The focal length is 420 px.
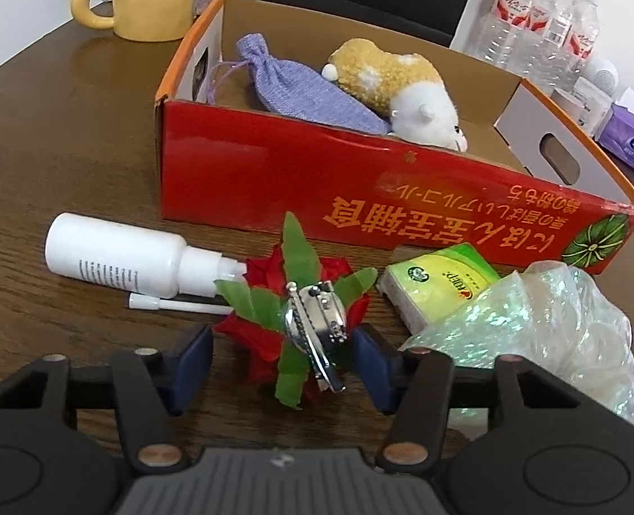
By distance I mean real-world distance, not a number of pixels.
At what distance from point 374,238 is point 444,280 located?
48 millimetres

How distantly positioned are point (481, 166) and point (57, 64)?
0.372 metres

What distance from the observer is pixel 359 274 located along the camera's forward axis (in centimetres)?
16.9

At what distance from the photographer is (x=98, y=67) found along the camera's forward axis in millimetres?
319

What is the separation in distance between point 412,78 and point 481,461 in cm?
32.5

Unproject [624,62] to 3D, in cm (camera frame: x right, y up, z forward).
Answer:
(60.9, 36.0, 58.7)

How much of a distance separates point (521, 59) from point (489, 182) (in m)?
0.528

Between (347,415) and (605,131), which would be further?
(605,131)

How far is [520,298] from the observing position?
168 millimetres

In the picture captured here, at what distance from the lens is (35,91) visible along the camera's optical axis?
271mm

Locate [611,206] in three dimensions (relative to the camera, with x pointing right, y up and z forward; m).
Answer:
(0.193, 0.029, 0.224)

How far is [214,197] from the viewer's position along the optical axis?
0.660 feet

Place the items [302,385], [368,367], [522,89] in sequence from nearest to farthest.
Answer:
[368,367], [302,385], [522,89]

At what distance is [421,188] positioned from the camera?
0.205 metres

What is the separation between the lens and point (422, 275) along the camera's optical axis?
205 mm

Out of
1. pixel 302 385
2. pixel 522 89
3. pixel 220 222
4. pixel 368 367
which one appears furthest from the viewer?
pixel 522 89

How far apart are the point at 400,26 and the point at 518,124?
0.667ft

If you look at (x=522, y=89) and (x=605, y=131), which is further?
(x=605, y=131)

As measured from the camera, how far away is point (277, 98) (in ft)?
0.935

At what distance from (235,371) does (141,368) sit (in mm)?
84

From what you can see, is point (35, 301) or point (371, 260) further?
point (371, 260)

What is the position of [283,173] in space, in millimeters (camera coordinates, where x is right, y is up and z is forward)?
(-15, 39, 192)

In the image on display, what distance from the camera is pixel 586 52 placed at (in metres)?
0.539
